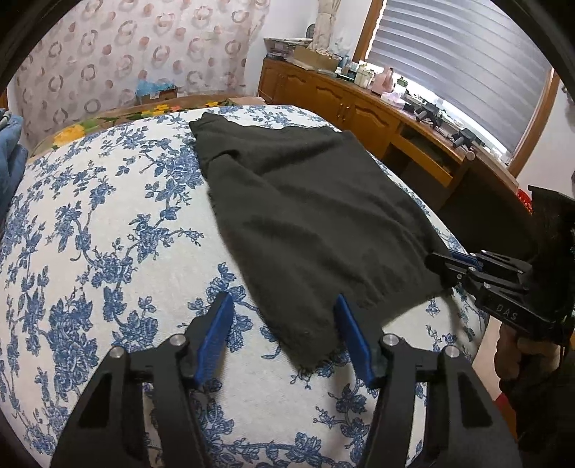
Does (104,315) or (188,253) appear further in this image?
(188,253)

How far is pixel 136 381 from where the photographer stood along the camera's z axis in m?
0.057

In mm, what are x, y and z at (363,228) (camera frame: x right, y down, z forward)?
(66, -9, 180)

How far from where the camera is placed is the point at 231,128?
0.225 m

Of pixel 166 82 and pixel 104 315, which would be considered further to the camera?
pixel 166 82

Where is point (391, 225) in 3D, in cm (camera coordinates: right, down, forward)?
(9.6, -1.3, 18.4)

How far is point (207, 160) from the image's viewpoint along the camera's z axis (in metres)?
0.189

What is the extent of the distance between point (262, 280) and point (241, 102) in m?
1.340

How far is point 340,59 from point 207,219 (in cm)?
191.6

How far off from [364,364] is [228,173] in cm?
16.4

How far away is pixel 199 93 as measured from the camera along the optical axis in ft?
5.093

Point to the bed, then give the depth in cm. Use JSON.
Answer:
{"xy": [107, 223], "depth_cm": 13.7}

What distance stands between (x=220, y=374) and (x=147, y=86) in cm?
202.9

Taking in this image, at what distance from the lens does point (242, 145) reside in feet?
0.639

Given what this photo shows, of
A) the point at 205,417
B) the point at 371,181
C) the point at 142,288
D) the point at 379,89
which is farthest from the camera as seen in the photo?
the point at 379,89

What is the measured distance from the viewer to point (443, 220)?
66.8cm

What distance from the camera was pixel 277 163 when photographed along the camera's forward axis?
0.673 feet

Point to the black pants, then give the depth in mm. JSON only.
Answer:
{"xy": [306, 215], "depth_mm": 171}

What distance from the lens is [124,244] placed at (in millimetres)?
131
